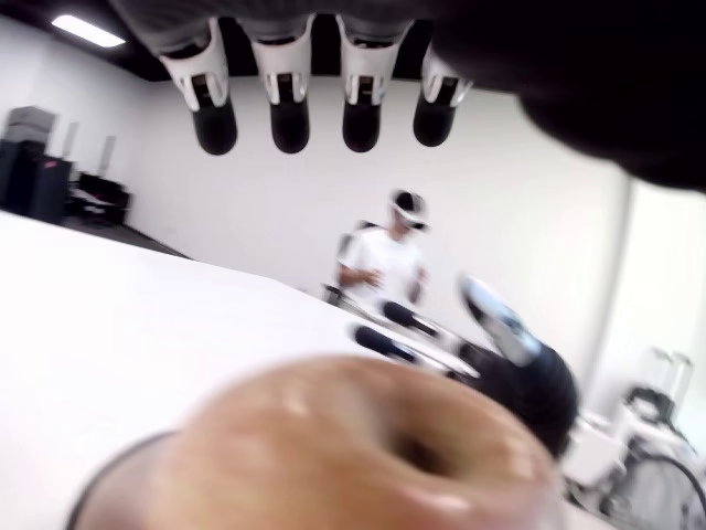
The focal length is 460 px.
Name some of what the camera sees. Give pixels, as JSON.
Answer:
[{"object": "apple", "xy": [343, 458]}, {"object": "seated person", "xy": [385, 260]}]

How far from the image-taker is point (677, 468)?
15.7 cm

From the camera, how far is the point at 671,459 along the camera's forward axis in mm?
163

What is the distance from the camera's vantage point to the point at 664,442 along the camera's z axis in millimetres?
174
